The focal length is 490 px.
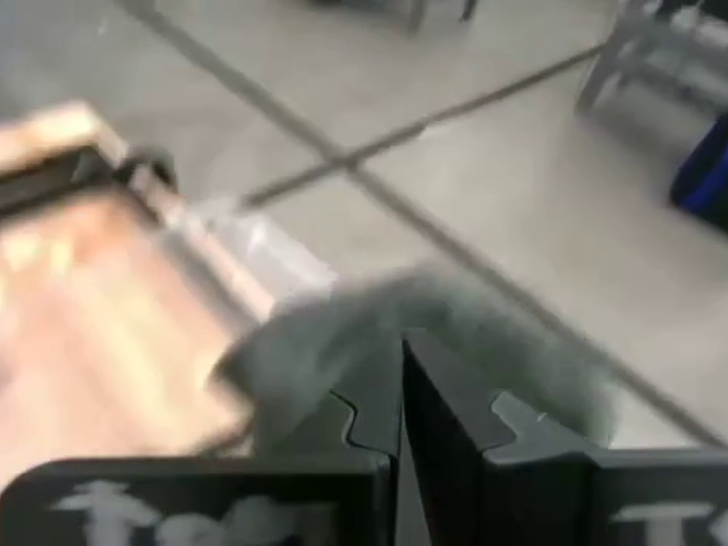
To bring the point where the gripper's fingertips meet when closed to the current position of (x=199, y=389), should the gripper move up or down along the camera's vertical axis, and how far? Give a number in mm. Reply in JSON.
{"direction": "down", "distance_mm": 90}

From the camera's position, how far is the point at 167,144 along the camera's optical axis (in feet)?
6.62

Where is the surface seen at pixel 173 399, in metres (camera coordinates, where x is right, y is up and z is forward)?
(-0.173, -0.115, 0.447)

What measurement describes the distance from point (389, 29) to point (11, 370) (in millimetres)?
3141

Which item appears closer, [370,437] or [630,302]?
[370,437]

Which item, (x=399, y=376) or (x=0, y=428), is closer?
(x=399, y=376)

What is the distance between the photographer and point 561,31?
3453 mm

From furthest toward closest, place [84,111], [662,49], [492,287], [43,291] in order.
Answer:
[662,49] > [492,287] > [84,111] > [43,291]

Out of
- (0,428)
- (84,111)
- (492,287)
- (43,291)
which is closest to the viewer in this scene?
(0,428)

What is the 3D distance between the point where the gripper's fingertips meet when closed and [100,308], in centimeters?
47.8

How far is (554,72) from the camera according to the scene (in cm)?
302.9

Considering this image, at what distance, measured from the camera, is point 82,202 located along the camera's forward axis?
23.30 inches

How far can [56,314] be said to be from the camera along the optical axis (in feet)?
1.60

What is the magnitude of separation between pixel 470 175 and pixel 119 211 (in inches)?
71.10

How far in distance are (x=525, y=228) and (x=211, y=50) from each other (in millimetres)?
1869

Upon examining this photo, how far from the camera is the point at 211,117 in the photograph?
7.161 feet

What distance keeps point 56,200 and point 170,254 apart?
16.6cm

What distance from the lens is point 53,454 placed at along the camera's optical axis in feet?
1.32

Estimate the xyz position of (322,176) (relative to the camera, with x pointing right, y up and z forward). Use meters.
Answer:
(-0.171, 0.396, 2.030)

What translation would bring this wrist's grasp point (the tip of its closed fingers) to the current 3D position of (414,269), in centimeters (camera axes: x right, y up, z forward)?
(17.1, 3.2, 165.6)

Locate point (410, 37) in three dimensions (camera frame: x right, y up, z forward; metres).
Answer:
(0.288, 1.465, 3.046)

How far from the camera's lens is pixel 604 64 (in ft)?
8.39

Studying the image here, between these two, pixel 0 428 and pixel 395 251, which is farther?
pixel 395 251

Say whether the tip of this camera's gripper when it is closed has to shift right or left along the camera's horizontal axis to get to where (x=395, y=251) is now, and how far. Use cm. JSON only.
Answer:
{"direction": "right", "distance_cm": 10.3}

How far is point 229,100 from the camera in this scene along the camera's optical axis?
2.29 m

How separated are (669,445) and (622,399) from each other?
17.1cm

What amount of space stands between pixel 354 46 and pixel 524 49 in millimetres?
1145
